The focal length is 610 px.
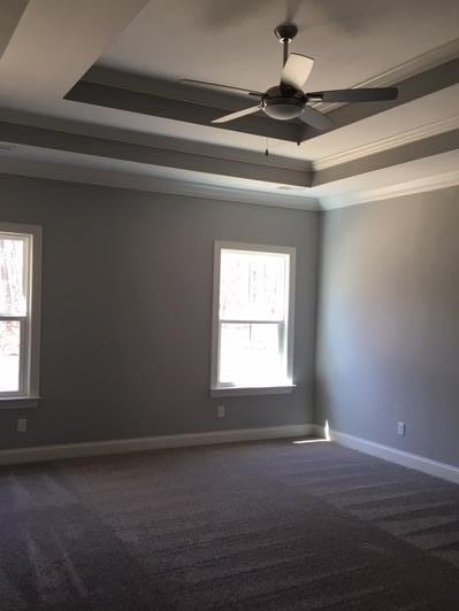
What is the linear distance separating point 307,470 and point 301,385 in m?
1.56

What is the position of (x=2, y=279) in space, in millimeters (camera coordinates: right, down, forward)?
(-1994, -228, 5326)

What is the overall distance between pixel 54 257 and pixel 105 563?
2.95 m

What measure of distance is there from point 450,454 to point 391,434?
0.69 meters

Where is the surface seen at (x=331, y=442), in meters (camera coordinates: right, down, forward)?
(1.09, 1.47, 6.49)

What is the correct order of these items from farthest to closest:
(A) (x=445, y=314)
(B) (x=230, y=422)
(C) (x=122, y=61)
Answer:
(B) (x=230, y=422) → (A) (x=445, y=314) → (C) (x=122, y=61)

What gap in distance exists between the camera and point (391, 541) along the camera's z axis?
381 centimetres

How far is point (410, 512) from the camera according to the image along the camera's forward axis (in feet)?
14.3

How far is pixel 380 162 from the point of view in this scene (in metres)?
5.20

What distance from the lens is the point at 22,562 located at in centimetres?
335

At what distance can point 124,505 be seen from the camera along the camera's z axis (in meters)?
4.32

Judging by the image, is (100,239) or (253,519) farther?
(100,239)

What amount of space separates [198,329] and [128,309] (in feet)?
2.54

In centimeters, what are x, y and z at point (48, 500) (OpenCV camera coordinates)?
(-131, 142, 439)

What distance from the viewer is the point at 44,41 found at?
10.4 ft

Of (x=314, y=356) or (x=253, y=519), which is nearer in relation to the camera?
(x=253, y=519)

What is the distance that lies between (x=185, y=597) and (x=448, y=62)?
340 centimetres

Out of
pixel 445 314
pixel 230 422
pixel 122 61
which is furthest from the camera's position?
pixel 230 422

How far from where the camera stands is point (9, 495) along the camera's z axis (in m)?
4.46

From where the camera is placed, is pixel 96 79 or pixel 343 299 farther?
pixel 343 299

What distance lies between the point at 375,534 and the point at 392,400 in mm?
2121

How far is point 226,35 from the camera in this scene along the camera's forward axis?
3.55 meters

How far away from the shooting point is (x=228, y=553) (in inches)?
140
